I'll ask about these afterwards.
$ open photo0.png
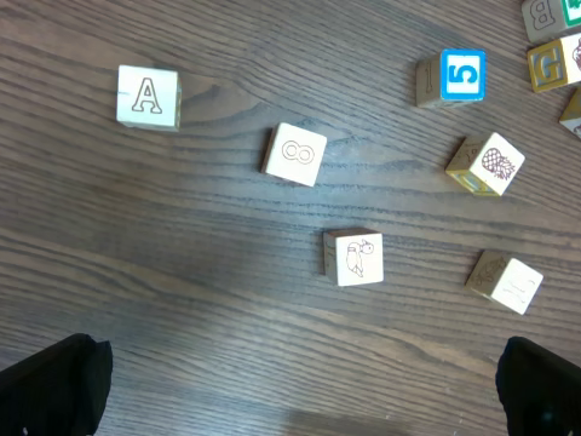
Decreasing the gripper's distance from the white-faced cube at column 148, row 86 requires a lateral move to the left.
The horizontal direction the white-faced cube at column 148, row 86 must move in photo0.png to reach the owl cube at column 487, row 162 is right.
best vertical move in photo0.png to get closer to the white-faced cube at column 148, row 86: up
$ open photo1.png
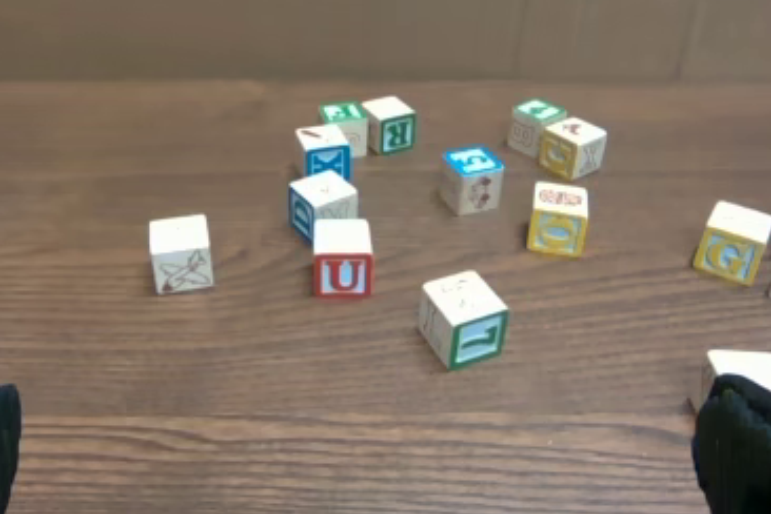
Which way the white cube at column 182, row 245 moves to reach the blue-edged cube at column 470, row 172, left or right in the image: right.
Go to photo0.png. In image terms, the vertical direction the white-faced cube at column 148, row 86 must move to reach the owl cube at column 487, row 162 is down.
